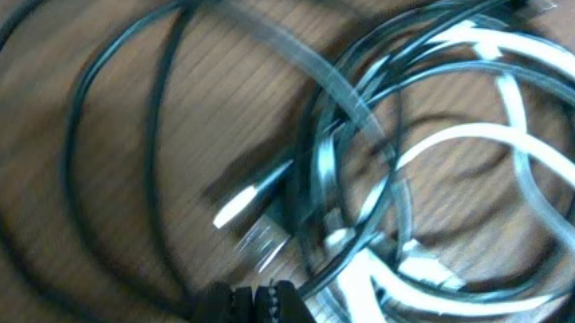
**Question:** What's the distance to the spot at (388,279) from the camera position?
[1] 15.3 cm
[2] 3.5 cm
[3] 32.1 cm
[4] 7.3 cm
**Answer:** 1

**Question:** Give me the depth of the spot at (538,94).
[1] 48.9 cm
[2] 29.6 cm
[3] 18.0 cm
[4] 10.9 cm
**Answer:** 3

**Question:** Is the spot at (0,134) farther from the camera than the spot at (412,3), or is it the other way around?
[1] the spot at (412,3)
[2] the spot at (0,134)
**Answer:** 1

